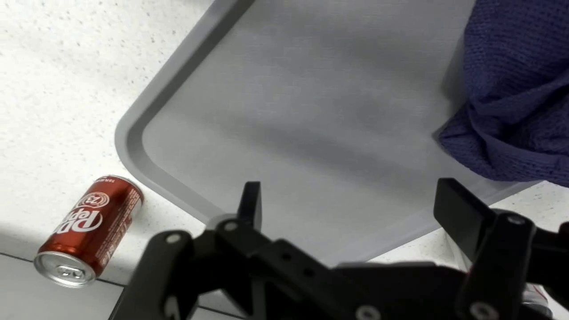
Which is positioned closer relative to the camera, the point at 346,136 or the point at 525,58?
the point at 525,58

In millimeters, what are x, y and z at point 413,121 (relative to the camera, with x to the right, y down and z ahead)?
(111, -31, 286)

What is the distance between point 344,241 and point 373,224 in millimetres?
45

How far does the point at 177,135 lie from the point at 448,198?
25.0cm

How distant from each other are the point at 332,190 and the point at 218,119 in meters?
0.14

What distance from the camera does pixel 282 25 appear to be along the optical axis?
247 mm

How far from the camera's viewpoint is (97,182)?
13.93 inches

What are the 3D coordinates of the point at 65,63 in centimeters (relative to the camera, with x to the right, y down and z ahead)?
(-19.4, -8.1, 28.4)

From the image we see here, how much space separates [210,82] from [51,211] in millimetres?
296

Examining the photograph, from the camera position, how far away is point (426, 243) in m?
0.39

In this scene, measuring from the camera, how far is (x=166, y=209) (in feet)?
1.27

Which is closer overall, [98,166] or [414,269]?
[414,269]

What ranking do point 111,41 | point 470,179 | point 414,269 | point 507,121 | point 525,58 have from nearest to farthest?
point 414,269
point 525,58
point 507,121
point 111,41
point 470,179

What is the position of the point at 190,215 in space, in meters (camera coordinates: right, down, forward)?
(-0.117, 0.071, 0.390)

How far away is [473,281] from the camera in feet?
0.26

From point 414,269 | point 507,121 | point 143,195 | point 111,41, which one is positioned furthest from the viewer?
point 143,195

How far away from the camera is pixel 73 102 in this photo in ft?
1.01

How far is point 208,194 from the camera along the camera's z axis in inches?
14.30

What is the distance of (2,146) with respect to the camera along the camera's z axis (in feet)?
1.14

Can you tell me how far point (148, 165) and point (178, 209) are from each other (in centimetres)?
7.4

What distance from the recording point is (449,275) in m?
0.09

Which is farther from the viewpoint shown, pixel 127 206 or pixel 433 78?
pixel 127 206

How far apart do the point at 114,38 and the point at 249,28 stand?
0.11 metres
